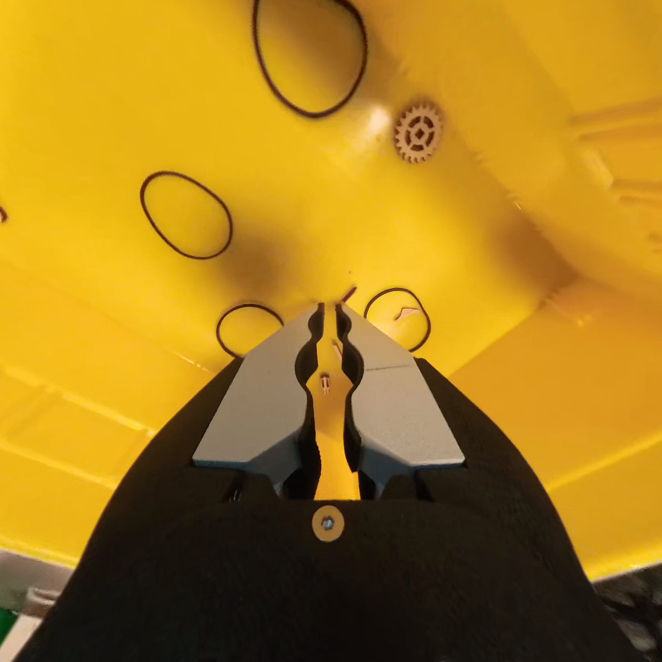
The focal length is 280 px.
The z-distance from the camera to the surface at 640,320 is 0.116m.
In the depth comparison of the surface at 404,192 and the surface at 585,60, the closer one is the surface at 585,60.
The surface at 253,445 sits 0.068m from the camera.
